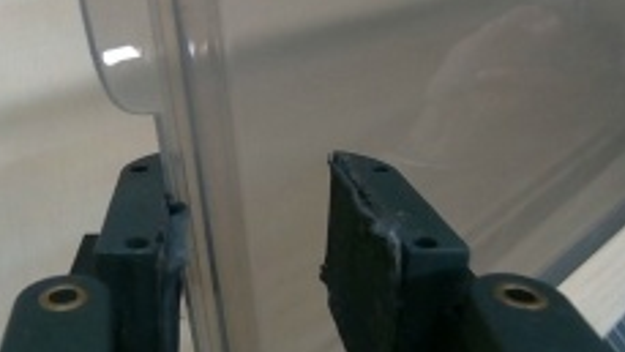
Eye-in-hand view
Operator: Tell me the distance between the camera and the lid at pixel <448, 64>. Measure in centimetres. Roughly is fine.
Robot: 28
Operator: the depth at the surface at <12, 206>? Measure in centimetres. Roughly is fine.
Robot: 15
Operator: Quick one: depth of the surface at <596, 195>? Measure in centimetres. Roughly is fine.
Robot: 30
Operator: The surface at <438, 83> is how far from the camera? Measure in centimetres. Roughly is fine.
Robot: 27
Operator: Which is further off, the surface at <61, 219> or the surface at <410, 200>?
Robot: surface at <61, 219>
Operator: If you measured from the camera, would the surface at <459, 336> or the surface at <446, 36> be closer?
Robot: surface at <459, 336>
